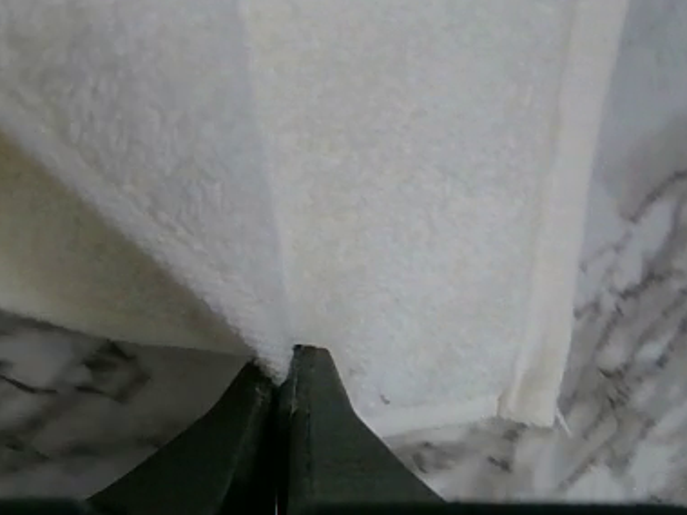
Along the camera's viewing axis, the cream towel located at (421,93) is 17.5 cm out.
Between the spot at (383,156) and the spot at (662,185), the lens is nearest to the spot at (383,156).
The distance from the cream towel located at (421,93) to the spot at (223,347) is 7.1 cm.
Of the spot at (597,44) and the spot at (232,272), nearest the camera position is the spot at (232,272).
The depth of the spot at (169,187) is 14.3 cm.
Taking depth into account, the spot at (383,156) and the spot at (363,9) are 3.1 cm apart.
